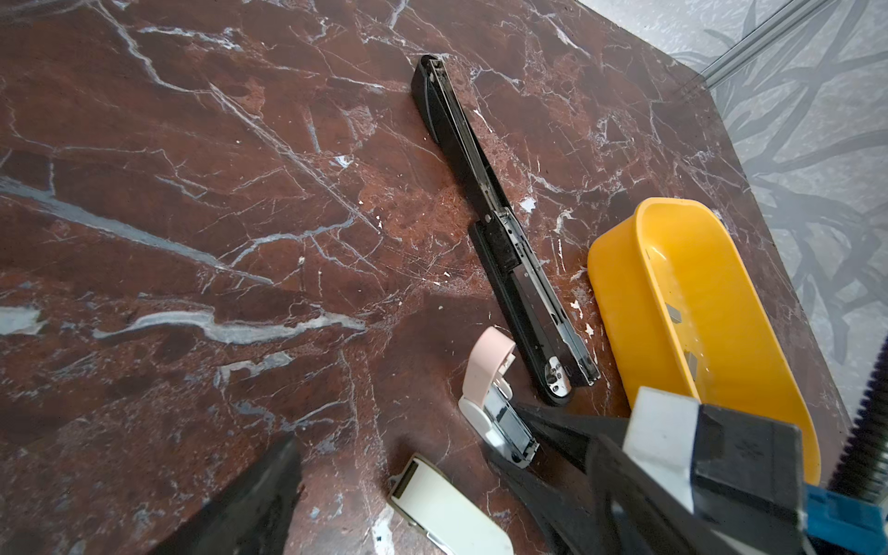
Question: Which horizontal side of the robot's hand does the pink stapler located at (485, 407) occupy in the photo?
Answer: right

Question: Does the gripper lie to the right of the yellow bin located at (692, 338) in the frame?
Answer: No.

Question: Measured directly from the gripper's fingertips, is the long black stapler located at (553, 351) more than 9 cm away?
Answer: Yes.

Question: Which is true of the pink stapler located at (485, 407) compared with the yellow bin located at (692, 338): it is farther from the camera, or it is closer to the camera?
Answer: closer

